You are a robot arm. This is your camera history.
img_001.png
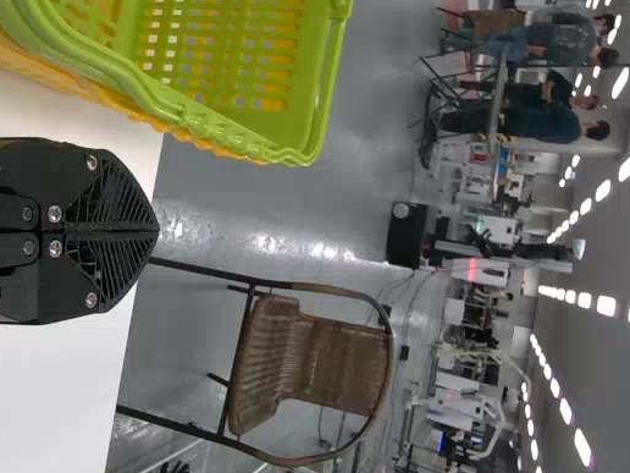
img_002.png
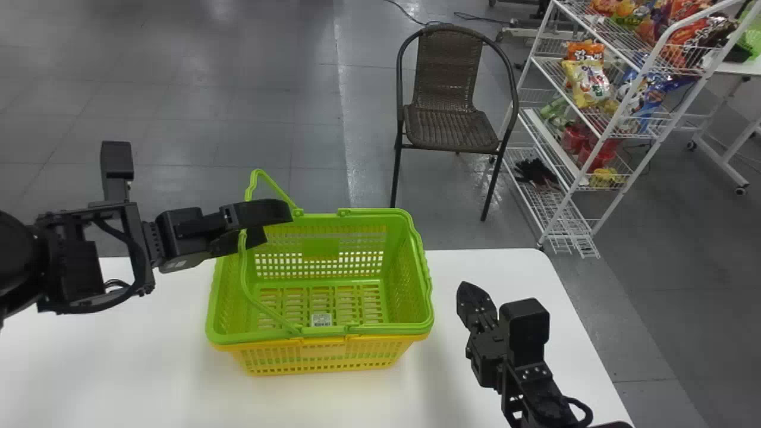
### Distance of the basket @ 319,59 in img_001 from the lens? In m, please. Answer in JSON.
{"value_m": 0.37}

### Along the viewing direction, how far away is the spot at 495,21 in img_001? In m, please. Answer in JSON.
{"value_m": 4.97}

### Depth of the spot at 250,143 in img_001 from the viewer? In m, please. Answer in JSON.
{"value_m": 0.29}

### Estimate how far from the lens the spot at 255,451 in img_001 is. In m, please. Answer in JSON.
{"value_m": 1.42}

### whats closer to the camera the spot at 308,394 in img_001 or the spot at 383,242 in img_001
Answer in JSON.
{"value": "spot at 308,394 in img_001"}

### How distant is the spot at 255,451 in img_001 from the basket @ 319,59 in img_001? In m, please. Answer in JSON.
{"value_m": 1.31}

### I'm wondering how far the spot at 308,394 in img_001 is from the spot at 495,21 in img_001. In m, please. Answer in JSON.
{"value_m": 4.67}

